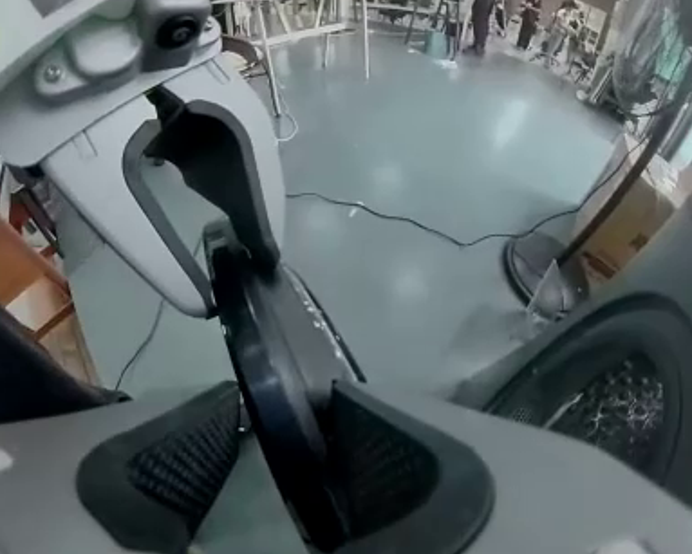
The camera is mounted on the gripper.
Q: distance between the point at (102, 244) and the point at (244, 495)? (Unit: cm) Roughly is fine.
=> 111cm
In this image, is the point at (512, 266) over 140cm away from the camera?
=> Nope
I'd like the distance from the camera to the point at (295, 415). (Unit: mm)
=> 107mm
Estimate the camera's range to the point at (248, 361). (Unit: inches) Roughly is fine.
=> 4in
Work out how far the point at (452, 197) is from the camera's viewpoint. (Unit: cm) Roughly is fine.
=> 124cm
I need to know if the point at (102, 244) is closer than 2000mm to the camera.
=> Yep
